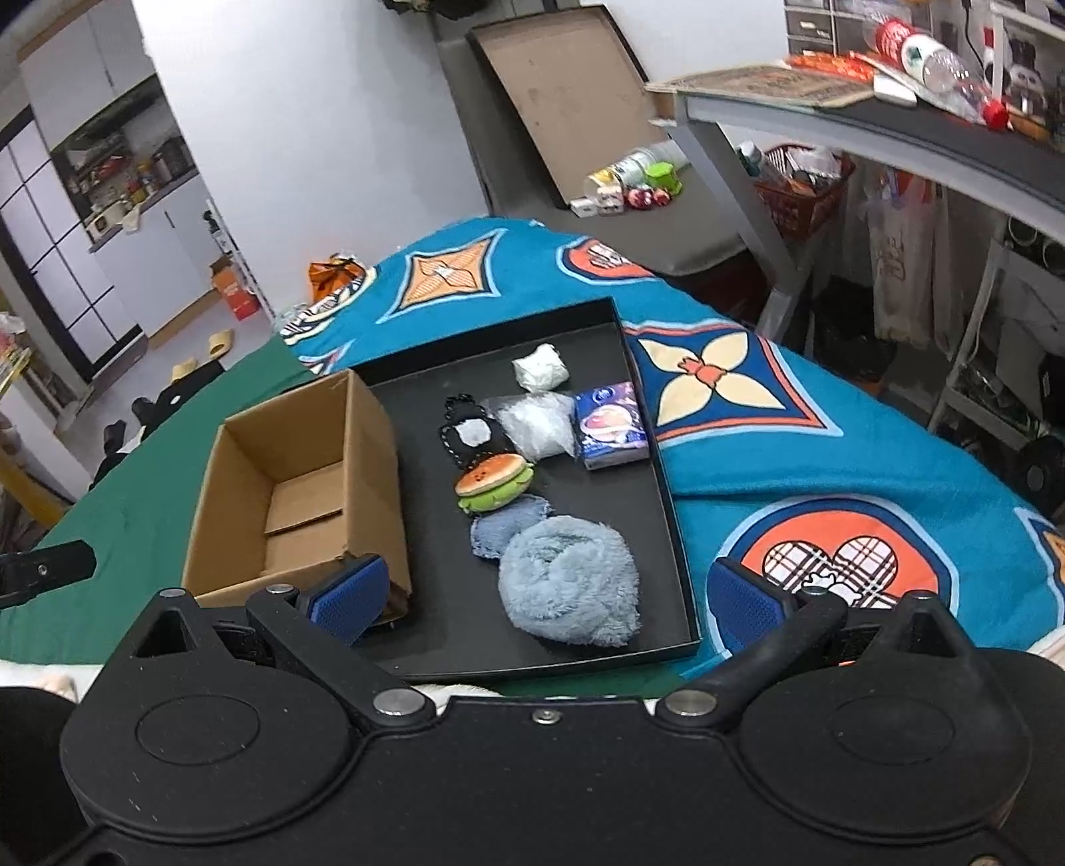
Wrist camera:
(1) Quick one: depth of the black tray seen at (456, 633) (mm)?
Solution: about 338 mm
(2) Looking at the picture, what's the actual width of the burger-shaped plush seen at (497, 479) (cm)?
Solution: about 3.8 cm
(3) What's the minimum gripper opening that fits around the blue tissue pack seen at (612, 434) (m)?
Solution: about 0.052 m
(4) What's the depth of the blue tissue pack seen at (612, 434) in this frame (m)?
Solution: about 0.396 m
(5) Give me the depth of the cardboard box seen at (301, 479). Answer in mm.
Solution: about 466 mm
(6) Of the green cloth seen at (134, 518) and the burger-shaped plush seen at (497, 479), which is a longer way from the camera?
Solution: the green cloth
